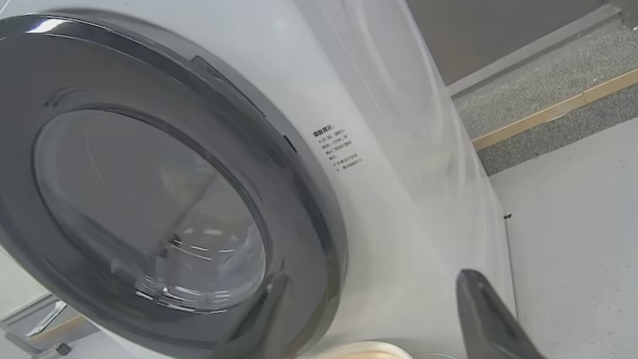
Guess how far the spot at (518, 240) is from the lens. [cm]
The camera is 80 cm from the spot at (518, 240).

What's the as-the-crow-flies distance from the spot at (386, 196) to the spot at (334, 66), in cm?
It's about 14 cm.

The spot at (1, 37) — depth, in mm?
That's 398 mm.

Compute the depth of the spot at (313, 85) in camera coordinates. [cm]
38 cm from the camera.

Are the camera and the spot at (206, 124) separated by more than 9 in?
yep

